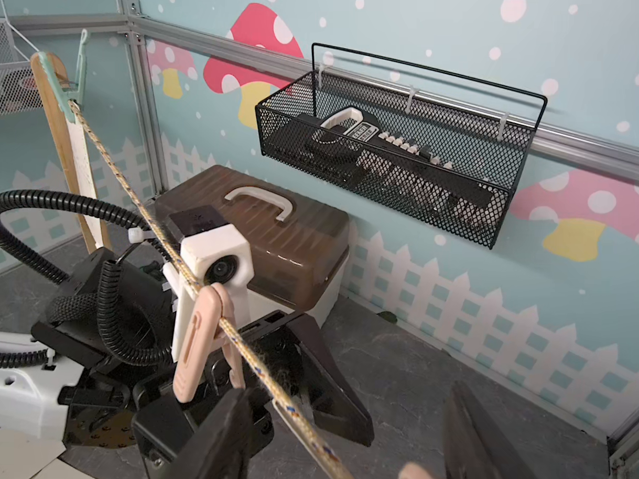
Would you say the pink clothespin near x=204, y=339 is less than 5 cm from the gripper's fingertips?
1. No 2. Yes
1.
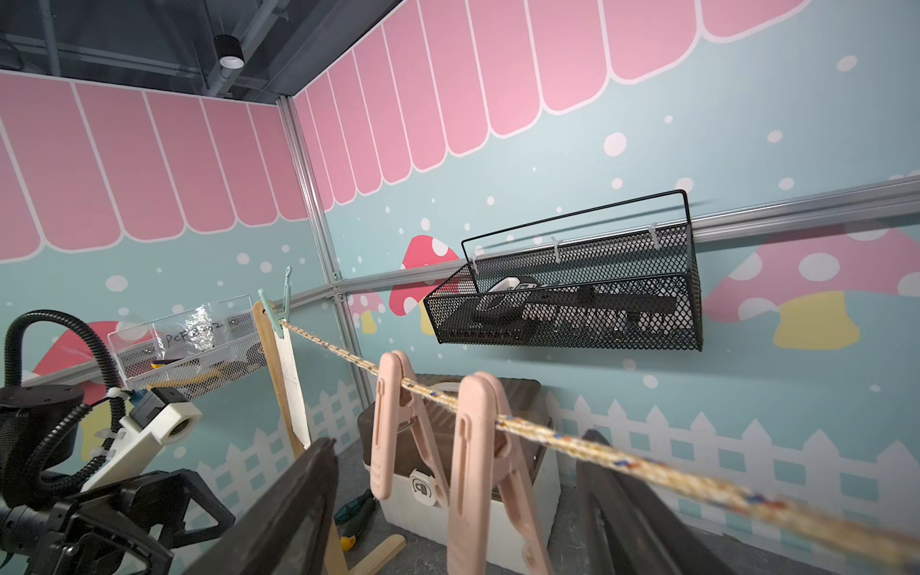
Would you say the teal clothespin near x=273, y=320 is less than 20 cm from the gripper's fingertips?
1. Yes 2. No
2.
